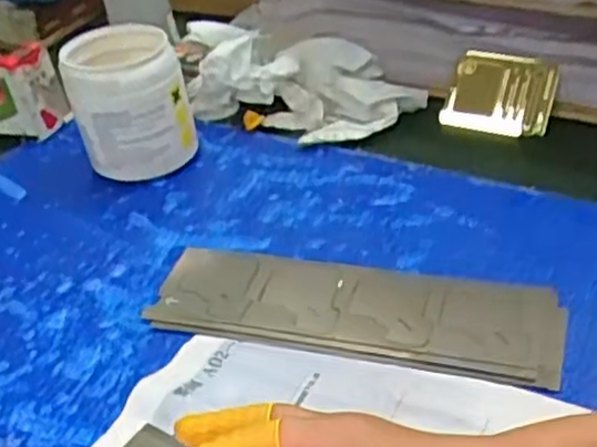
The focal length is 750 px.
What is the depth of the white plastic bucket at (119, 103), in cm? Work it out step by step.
Edges: (105, 26), (157, 179)
Actual span ≈ 14.0 cm
Span in pixels = √((157 - 105)² + (179 - 26)²) = 162 px
Depth = focal length × actual span / span in pixels = 750 × 14.0 / 162 = 64.8 cm
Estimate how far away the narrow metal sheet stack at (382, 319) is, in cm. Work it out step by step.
Edges: (164, 279), (565, 343)
Actual span ≈ 28.1 cm
Span in pixels = √((565 - 164)² + (343 - 279)²) = 406 px
Depth = focal length × actual span / span in pixels = 750 × 28.1 / 406 = 51.9 cm
